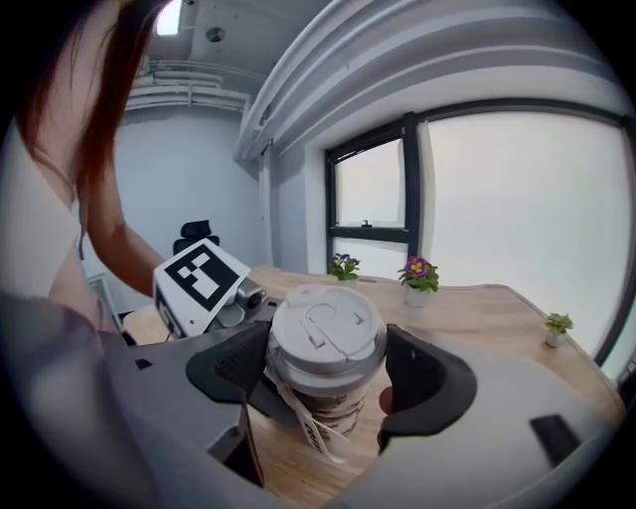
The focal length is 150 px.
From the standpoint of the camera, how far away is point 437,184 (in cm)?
84.2

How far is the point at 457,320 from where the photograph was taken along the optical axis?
1.040 feet

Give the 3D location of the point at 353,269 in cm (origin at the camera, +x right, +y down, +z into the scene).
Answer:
(9.4, 5.3, 47.4)

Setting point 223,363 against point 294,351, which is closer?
point 223,363

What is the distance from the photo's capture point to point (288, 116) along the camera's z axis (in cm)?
105.8

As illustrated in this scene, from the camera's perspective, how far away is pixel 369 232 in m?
1.313

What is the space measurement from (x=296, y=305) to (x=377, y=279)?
62.9 centimetres

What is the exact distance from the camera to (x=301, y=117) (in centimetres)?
116.4

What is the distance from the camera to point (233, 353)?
4.9 centimetres

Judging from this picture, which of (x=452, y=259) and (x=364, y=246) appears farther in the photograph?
(x=364, y=246)

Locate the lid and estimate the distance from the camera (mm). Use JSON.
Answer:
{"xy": [325, 333], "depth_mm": 80}

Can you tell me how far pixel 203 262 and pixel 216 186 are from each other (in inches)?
90.39

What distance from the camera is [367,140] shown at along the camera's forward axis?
110.7cm

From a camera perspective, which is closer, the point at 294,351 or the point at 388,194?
the point at 294,351

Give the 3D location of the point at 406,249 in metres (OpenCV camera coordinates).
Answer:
(0.641, -0.033, 1.072)

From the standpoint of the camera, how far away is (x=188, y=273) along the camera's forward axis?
0.317 feet

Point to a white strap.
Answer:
(316,429)

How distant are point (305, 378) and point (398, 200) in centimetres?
127.2

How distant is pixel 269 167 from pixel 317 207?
92.0 cm
